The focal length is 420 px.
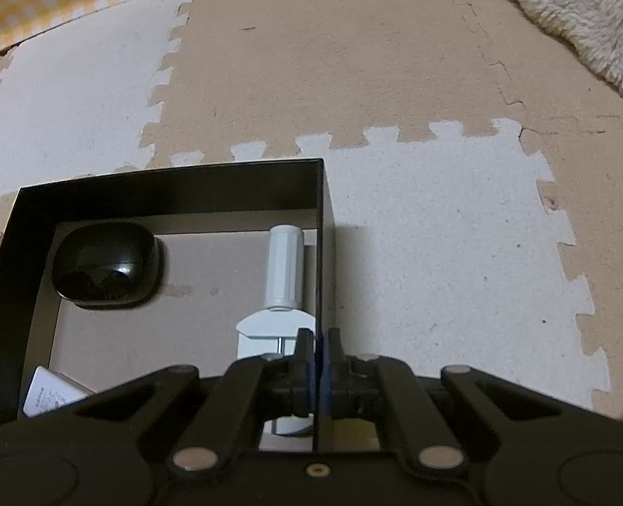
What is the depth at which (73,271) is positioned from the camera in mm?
232

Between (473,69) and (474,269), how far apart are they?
173 millimetres

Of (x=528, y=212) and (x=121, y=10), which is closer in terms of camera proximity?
(x=528, y=212)

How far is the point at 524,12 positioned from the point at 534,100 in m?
0.133

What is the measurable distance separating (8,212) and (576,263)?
448 mm

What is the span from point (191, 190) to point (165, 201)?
0.022 meters

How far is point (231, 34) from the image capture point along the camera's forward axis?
0.352 metres

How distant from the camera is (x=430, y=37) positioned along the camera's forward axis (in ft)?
1.043

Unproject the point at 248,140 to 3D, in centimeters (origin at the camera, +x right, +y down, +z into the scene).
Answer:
(-4.6, -8.1, 29.2)

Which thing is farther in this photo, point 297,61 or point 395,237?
point 297,61

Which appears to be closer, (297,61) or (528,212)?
(528,212)

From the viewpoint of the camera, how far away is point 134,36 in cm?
38.1

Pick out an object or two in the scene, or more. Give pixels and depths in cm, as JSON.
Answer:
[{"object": "round handle", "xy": [281, 288], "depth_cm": 21.2}, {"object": "white plug adapter", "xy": [46, 398], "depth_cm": 20.4}, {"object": "black open box", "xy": [178, 188], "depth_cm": 21.8}, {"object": "black computer mouse", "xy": [105, 267], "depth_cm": 23.1}]

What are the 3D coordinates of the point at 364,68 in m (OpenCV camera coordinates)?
(0.042, -0.147, 0.309)

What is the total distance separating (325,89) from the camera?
0.996 feet

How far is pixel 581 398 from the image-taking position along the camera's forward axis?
0.190 m

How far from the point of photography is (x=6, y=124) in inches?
14.19

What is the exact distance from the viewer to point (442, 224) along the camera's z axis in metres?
0.246
